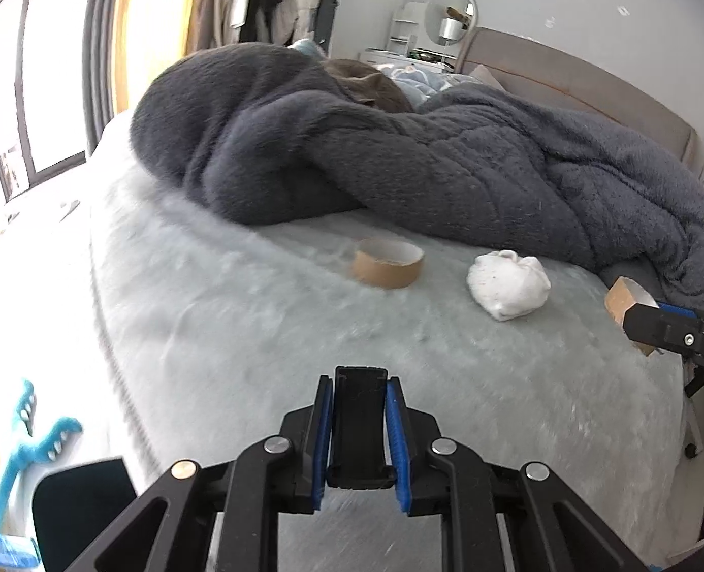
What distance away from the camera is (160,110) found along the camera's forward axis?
0.752 feet

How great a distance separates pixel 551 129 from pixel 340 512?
0.519m

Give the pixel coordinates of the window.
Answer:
(30,97)

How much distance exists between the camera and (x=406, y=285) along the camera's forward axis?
9.37 inches

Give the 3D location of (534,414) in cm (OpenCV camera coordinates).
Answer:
(11.1, 7.7, 15.6)

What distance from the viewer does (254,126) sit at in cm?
21.6

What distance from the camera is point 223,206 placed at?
0.250 metres

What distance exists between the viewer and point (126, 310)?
7.14 inches

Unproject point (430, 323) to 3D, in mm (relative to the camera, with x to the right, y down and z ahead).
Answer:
(55, 25, 211)

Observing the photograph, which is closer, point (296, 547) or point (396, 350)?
point (296, 547)

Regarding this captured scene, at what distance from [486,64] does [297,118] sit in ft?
6.455

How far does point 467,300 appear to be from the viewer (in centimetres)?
24.0

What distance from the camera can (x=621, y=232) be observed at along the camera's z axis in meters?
0.271

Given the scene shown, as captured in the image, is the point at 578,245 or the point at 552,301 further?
the point at 578,245

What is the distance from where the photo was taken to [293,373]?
0.160m

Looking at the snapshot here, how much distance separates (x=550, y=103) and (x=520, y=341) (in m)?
1.783

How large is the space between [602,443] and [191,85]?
1.461 feet

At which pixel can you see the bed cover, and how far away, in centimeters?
(259, 325), 18.1 centimeters

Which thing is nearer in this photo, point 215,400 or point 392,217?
point 215,400
